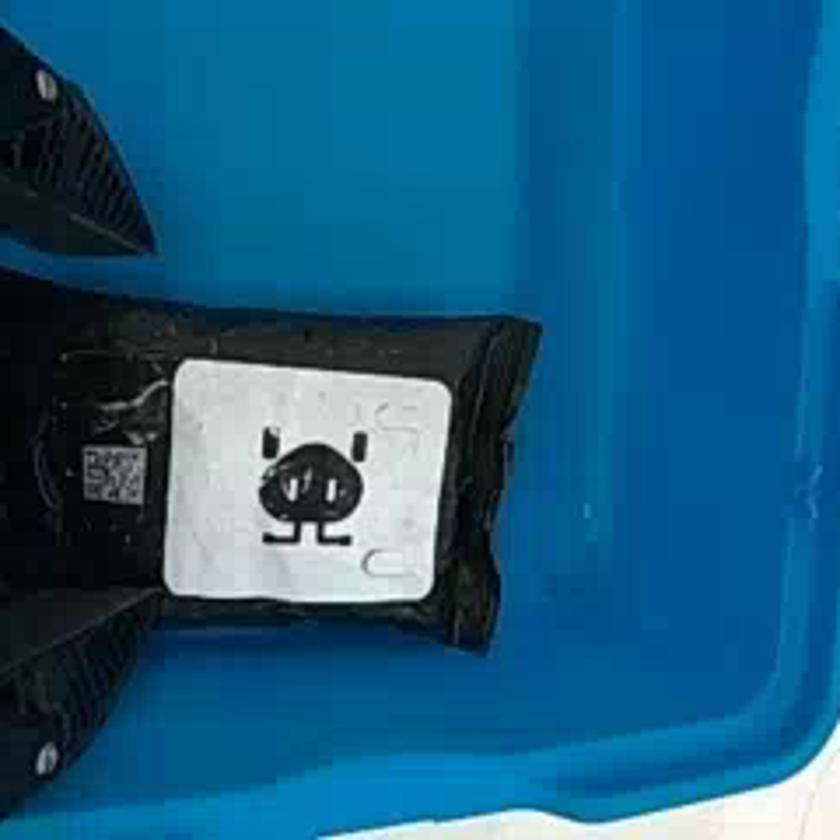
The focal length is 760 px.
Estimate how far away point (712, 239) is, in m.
0.207
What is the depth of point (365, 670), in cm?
19.3
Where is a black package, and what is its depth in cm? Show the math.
Position in the image: (246, 460)
Edge pixels: (199, 621), (230, 314)
Span in the image = sqrt((230 - 199)^2 + (621 - 314)^2) = 309 px
Actual span ≈ 7.1 cm
Depth = focal length * actual span / span in the image = 760 * 7.1 / 309 = 17.5 cm
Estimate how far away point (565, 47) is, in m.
0.232
